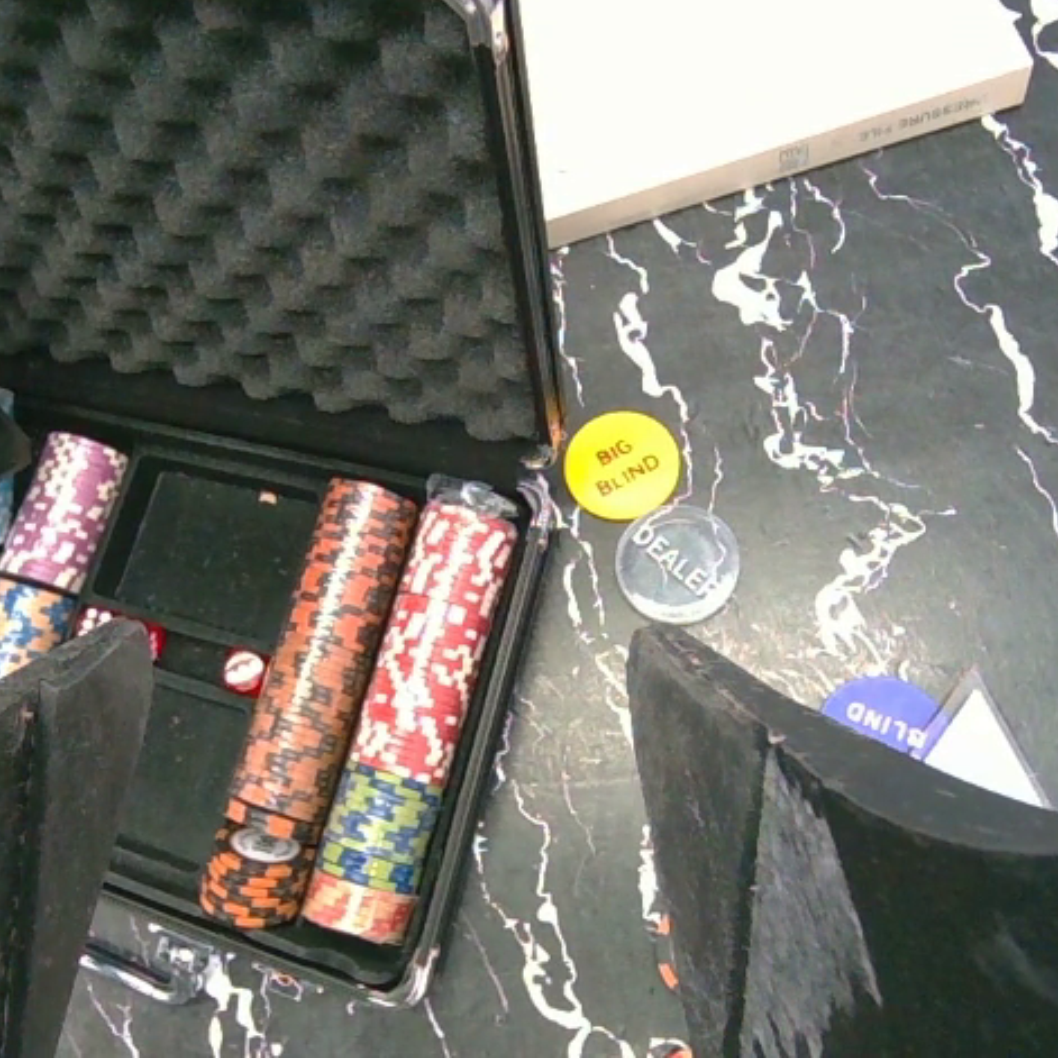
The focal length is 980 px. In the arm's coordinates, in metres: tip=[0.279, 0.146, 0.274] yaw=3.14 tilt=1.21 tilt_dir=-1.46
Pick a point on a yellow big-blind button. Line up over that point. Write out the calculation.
Yellow big-blind button: pixel (618, 457)
Where the gripper would land: (589, 771)
Error right in the image ≈ 0.022 m
Error up in the image ≈ 0.131 m
Image right, in the arm's axes = (cos(yaw), sin(yaw)) = (cos(3.14), sin(3.14)) = (-1.000, 0.002)
Image up, in the arm's axes = (-sin(yaw), cos(yaw)) = (-0.002, -1.000)
Move = error right × image right + error up × image up = 0.022 × (-1.000, 0.002) + 0.131 × (-0.002, -1.000) = (-0.022, -0.131) m
Goal = tip + move = (0.279, 0.146) + (-0.022, -0.131) = (0.257, 0.015) m
Length of the move = √((-0.022)² + (-0.131)²) = 0.133 m
Already lined up (within 0.02 m)? 0.133 ≥ 0.02, so no
